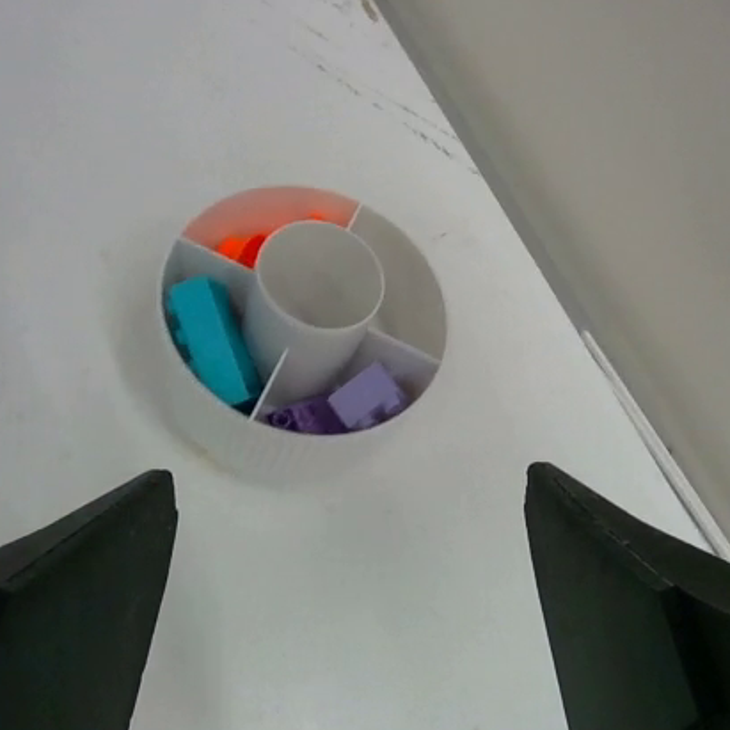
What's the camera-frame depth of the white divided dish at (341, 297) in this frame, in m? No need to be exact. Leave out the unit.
0.37
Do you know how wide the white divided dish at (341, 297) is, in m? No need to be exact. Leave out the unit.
0.15
